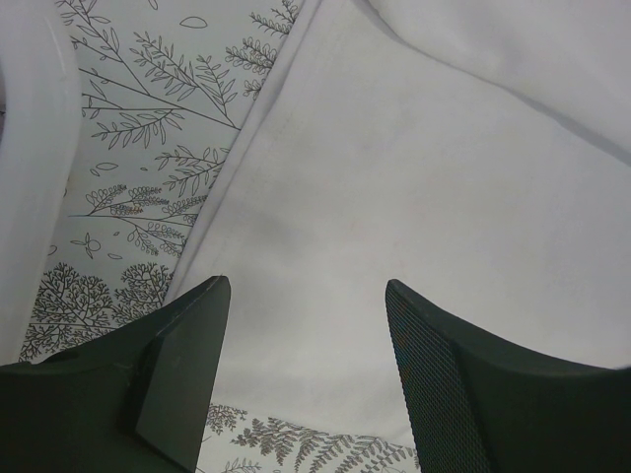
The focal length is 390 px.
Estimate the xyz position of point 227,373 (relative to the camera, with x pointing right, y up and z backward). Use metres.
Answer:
(-0.046, -0.077, -0.222)

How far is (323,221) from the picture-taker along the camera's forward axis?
20.9 centimetres

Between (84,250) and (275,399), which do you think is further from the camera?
(275,399)

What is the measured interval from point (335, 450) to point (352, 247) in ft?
0.468

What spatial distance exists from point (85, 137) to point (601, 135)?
0.941 ft

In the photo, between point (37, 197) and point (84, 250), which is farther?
point (84, 250)

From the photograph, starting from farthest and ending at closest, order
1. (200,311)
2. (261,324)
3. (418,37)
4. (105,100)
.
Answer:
(261,324) > (418,37) > (105,100) > (200,311)

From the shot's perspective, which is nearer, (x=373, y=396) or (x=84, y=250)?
(x=84, y=250)

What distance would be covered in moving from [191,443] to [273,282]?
0.366 ft

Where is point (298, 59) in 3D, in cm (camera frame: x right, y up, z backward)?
(-0.5, 8.6, -18.3)

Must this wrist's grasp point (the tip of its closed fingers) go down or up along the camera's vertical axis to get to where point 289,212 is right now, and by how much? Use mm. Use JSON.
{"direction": "up", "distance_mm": 33}

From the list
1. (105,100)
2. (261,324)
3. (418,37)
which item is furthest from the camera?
(261,324)

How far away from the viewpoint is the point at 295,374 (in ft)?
0.764

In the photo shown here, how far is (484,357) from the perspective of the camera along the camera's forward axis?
0.075 meters

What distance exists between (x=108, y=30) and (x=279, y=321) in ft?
0.535

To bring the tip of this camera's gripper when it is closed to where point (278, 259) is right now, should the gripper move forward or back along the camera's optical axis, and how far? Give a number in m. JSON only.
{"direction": "forward", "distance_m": 0.060}

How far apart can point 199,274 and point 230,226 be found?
0.100 feet

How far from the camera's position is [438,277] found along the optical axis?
235 millimetres

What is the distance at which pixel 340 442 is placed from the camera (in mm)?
256

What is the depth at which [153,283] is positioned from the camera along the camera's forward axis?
0.198 m

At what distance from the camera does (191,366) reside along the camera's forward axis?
107mm

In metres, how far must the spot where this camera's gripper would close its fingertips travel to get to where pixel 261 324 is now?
0.079

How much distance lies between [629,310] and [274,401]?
10.42 inches

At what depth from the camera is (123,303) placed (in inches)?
7.79

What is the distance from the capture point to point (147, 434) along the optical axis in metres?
0.078

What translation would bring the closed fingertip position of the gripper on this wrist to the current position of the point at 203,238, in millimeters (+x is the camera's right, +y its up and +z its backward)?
(-52, 19, -48)

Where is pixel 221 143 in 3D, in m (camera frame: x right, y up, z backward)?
(-0.042, 0.047, -0.186)
